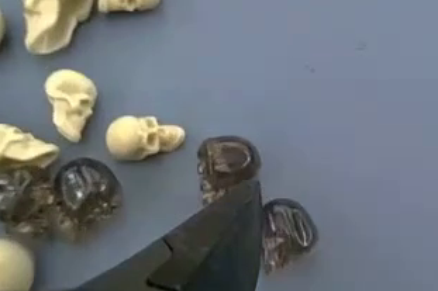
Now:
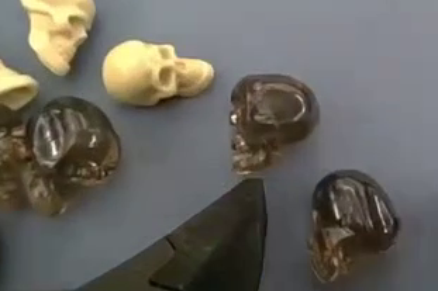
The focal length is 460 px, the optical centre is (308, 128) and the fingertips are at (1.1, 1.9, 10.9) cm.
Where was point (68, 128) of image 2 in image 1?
[86, 180]
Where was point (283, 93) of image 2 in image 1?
[234, 149]
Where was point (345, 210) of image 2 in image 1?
[279, 225]
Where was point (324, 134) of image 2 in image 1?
[264, 174]
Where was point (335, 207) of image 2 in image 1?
[272, 224]
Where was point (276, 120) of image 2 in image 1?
[229, 168]
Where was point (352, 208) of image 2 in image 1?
[283, 224]
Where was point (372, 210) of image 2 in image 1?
[297, 225]
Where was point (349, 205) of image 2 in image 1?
[281, 222]
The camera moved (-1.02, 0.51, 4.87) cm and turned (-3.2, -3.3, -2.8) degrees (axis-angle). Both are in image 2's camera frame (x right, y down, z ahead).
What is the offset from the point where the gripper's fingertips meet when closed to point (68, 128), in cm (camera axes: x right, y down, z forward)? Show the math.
In image 1: (86, 180)
Lens distortion: small
Without the rotation = (86, 180) rotated by (3.2, 3.3, 2.8) degrees = (117, 143)
Shift in x = 117 - 68 = 49 px
Pixels from centre = 117 - 308 = -191 px
Depth = (focal length × move right - pixels from centre × move ahead) / shift = (460 × (-1.02) - (-191) × 4.87) / 49 = (-469.2 - (-930.17)) / 49 = 460.97 / 49 = 9.4 cm
Right of the camera = (x - centre x) × depth / focal length = (68 - 308) × 9.4 / 460 = -4.9 cm
Down from the camera = (y - centre y) × depth / focal length = (128 - 128) × 9.4 / 460 = 0.0 cm
From the fingertips = (right, down, depth) - fingertips = (-4.9, 0.0, 9.4) - (1.1, 1.9, 10.9) = (-6.0, -1.9, -1.5) cm
Between the fingers? no
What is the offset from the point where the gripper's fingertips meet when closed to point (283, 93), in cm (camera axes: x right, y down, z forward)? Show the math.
In image 1: (234, 149)
Lens distortion: small
Without the rotation = (234, 149) rotated by (3.2, 3.3, 2.8) degrees = (261, 120)
Shift in y = 120 - 93 = 27 px
Pixels from centre = 120 - 128 = -8 px
Depth = (focal length × move down - pixels from centre × move ahead) / shift = (460 × 0.51 - (-8) × 4.87) / 27 = (234.6 - (-38.96)) / 27 = 273.56 / 27 = 10.1 cm
Right of the camera = (x - centre x) × depth / focal length = (283 - 308) × 10.1 / 460 = -0.5 cm
Down from the camera = (y - centre y) × depth / focal length = (93 - 128) × 10.1 / 460 = -0.8 cm
From the fingertips = (right, down, depth) - fingertips = (-0.5, -0.8, 10.1) - (1.1, 1.9, 10.9) = (-1.6, -2.7, -0.8) cm
Between the fingers? no
